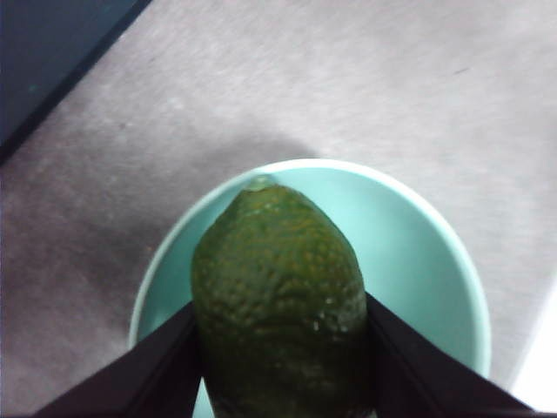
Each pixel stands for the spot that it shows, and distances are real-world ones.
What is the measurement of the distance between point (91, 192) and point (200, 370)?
106mm

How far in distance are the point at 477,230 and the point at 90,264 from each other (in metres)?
0.19

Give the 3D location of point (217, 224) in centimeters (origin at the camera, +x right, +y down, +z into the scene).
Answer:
(-1.9, 0.4, 10.8)

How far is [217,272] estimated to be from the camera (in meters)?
0.09

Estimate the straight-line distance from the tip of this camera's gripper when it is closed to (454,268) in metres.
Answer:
0.07

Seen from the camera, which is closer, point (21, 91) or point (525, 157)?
point (21, 91)

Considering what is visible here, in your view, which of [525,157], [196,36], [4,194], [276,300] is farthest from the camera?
[525,157]

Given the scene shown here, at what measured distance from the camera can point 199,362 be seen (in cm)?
10.6

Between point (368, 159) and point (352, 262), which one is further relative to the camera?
point (368, 159)

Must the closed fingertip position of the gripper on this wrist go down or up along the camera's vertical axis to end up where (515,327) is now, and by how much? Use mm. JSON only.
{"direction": "down", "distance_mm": 33}

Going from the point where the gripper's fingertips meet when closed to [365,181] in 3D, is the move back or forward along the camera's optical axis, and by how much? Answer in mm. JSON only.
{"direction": "forward", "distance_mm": 22}

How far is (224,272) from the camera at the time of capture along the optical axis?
0.09 m

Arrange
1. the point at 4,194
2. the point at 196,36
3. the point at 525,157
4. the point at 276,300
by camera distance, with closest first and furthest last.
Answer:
the point at 276,300 → the point at 4,194 → the point at 196,36 → the point at 525,157

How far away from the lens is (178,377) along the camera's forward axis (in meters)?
0.09

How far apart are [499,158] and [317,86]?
0.357ft

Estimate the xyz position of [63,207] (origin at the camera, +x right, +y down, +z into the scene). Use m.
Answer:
(-0.096, -0.001, 0.173)

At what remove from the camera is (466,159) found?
215mm

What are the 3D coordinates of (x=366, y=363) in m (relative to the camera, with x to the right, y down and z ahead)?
(0.020, 0.038, 0.097)

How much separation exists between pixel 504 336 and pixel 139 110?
0.705 feet

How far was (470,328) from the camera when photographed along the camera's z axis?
0.14 metres

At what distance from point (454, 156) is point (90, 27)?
191 mm

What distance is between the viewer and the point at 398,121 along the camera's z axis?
210 mm

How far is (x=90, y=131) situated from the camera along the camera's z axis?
0.585ft

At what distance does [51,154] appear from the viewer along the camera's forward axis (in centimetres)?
17.4

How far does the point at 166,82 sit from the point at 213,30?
36 millimetres

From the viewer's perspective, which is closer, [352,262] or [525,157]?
[352,262]

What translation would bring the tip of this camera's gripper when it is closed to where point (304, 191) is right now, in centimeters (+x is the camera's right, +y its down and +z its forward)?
(0.7, -3.7, 3.6)
